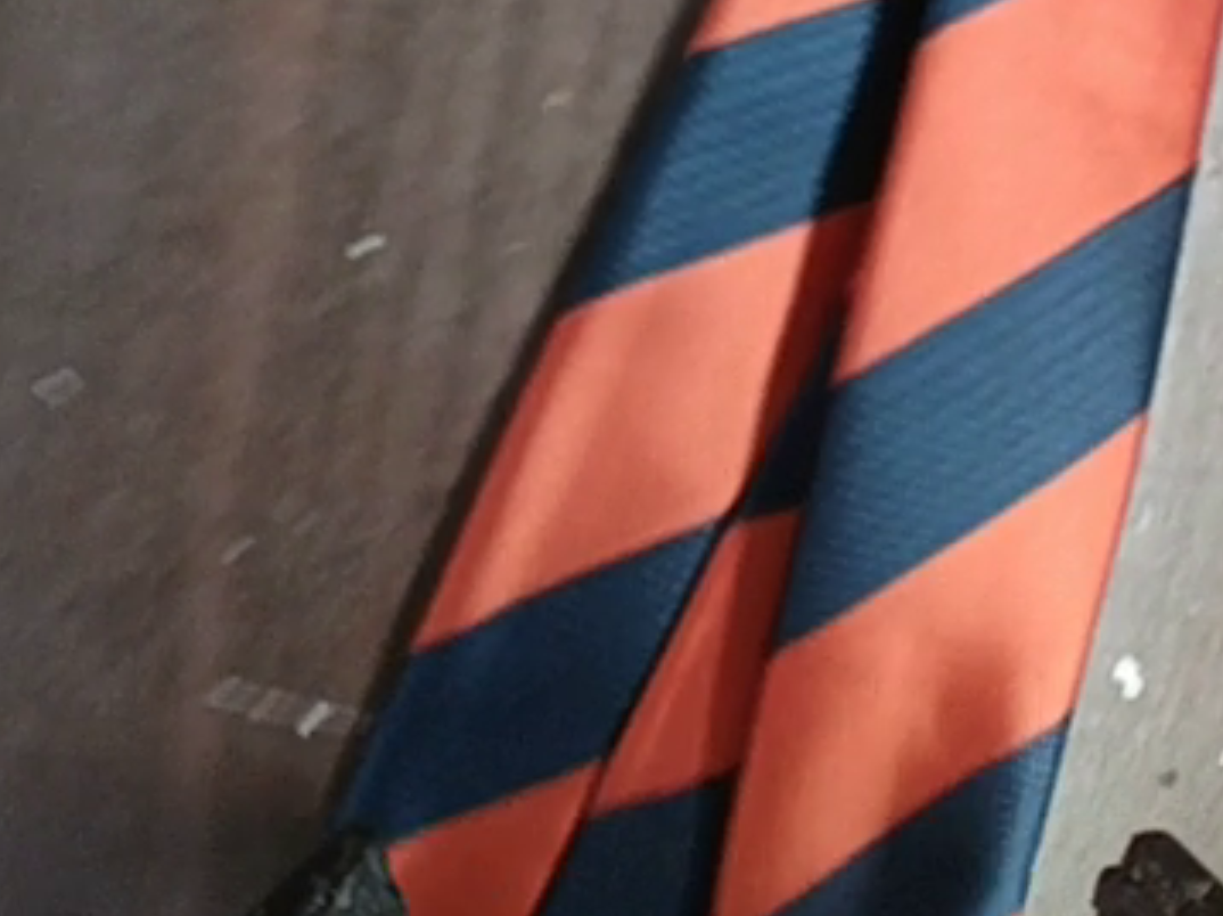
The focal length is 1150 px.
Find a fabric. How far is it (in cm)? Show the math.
Position in the image: (705, 774)
Opposite edges: (611, 199), (1158, 335)
Span in the image = √((1158 - 611)² + (335 - 199)²) = 564 px
Real span ≈ 5.6 cm
Distance from the camera = focal length × real span / span in the image = 1150 × 5.6 / 564 = 11.4 cm
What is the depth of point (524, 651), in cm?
10.4
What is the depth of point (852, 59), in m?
0.110
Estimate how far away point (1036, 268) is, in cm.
10.8
